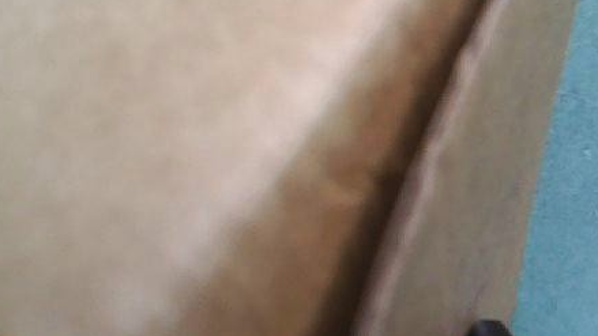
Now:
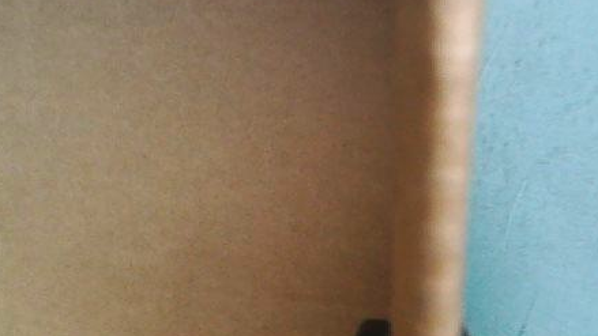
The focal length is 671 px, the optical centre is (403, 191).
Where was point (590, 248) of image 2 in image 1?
out of view
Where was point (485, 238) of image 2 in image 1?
out of view
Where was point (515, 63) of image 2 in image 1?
out of view
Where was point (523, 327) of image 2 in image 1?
out of view
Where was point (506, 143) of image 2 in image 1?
out of view
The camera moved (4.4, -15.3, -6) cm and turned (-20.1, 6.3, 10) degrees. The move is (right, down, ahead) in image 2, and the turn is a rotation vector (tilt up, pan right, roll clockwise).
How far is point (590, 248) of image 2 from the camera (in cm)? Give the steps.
Same point in image 1: out of view, so can't triangulate
Depth ≈ 29.2 cm
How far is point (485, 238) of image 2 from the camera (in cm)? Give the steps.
Same point in image 1: out of view, so can't triangulate
Depth ≈ 29.2 cm
